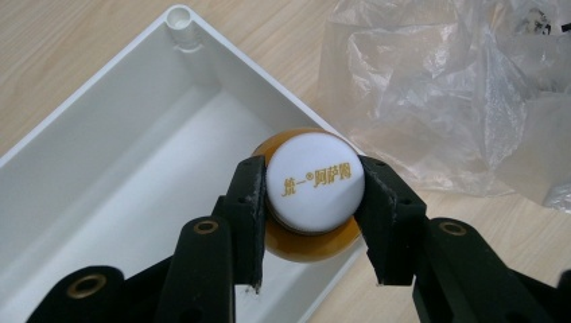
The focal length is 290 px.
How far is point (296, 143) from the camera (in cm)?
9.5
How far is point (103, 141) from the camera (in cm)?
22.6
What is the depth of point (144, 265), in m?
0.241
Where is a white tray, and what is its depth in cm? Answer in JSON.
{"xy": [117, 171], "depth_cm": 25.3}
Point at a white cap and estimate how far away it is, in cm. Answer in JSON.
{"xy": [314, 176], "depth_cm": 9.2}
